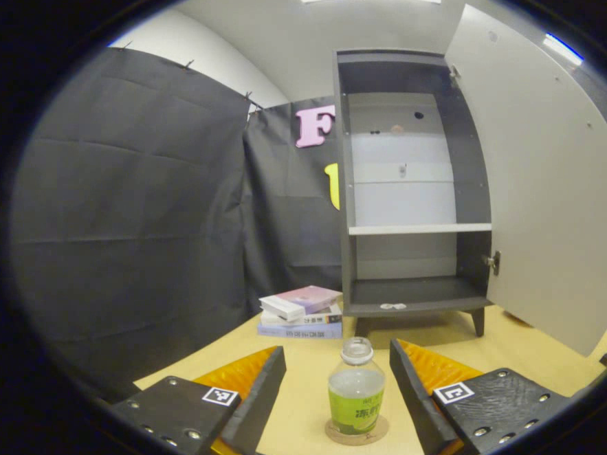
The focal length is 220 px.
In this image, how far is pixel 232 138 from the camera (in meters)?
1.227

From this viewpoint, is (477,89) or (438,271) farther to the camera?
(438,271)

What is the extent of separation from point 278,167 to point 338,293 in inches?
34.30

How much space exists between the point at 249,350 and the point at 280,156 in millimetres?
1140

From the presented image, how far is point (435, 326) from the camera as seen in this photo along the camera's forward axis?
501 millimetres

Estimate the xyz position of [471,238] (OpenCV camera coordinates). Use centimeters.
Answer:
(48.5, 3.5, 50.2)

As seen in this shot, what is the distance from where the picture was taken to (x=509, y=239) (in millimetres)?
298

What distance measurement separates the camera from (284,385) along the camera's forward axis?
1.127ft

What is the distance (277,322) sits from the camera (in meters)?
0.605

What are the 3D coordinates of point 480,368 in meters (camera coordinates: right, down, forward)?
(0.359, 0.345, 0.251)

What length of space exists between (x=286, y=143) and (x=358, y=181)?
728 millimetres

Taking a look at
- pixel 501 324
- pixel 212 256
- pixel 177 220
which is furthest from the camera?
pixel 212 256

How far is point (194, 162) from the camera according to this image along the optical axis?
968mm

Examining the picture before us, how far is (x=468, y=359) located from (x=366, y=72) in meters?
1.003

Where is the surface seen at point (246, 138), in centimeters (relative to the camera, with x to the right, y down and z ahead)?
(-39.0, -65.8, 130.3)

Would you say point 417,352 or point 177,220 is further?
point 177,220

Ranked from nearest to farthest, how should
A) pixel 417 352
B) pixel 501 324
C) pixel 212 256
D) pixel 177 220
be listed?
pixel 417 352 → pixel 501 324 → pixel 177 220 → pixel 212 256

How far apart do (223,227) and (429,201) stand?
0.973 m

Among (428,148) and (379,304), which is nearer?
(379,304)

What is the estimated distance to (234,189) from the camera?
1207 millimetres

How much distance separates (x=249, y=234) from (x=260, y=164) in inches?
18.29

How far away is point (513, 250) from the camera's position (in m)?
0.281

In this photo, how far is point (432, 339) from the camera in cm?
43.5
